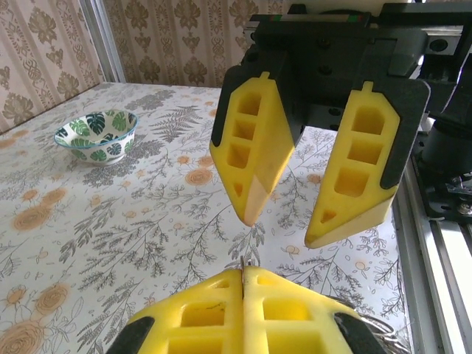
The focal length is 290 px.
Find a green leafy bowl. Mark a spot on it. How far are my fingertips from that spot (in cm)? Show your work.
Where the fingertips would meet: at (244, 282), depth ≈ 9.4 cm
Green leafy bowl: at (89, 136), depth ≈ 48.0 cm
Ahead = object depth − fingertip depth = 48.0 − 9.4 = 38.6 cm
Right of the fingertips ≈ -25.2 cm
Down from the fingertips ≈ -10.3 cm
Straight-line distance = √(ahead² + right² + down²) = √(38.6² + (-25.2)² + (-10.3)²) = 47.2 cm
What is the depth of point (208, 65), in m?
0.736
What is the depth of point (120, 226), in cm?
34.4
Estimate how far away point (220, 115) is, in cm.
13.4
